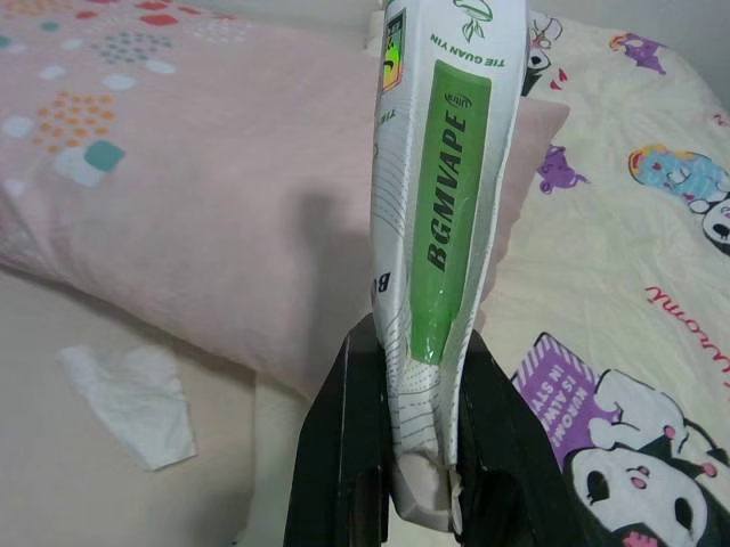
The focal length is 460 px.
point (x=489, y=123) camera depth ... 10.6 centimeters
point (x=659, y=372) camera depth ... 42.3 centimeters
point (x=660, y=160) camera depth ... 65.3 centimeters
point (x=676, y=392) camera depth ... 41.2 centimeters
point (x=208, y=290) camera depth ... 29.2 centimeters
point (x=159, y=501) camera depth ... 30.9 centimeters
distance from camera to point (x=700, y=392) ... 42.0 centimeters
